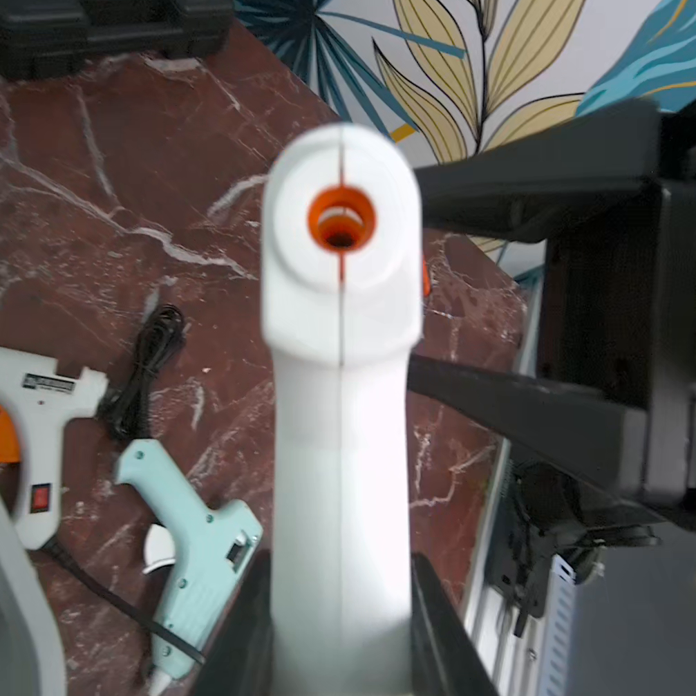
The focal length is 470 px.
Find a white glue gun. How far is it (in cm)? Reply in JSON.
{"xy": [342, 208], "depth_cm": 7.2}
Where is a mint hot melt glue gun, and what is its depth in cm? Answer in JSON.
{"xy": [218, 536], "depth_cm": 32.0}
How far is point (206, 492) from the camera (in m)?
0.35
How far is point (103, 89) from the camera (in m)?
0.44
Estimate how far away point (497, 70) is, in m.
0.54
